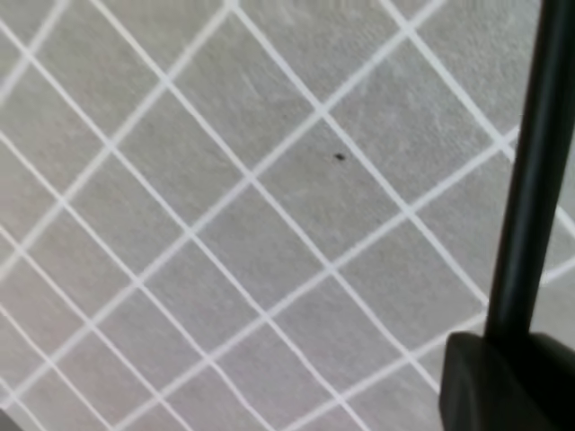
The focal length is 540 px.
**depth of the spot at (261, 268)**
22.8 centimeters.

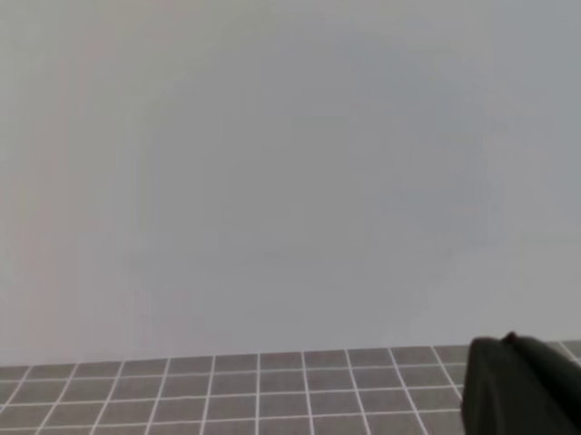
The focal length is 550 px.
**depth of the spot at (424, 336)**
62.0 centimeters.

